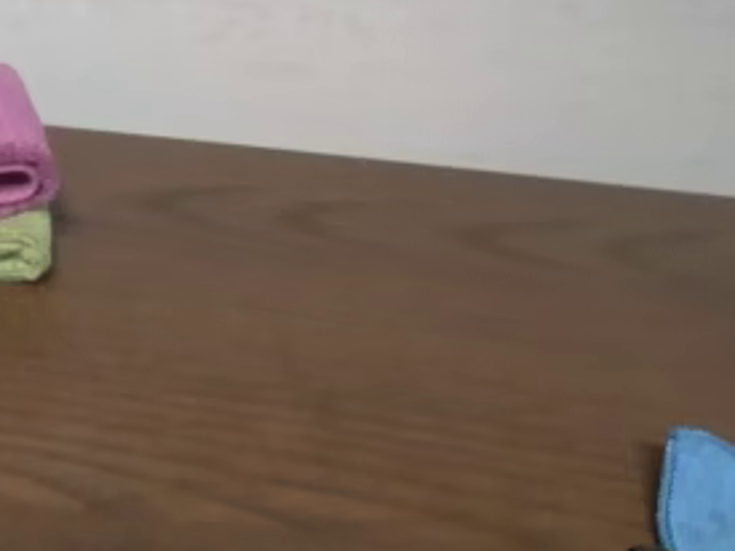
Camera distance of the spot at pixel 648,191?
About 0.68 meters
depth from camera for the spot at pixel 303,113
About 0.63 meters
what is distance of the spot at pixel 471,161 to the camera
About 0.67 meters
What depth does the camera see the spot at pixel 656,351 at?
About 0.49 meters
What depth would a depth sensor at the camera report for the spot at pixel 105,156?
About 0.56 meters
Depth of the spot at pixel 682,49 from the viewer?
About 0.66 meters
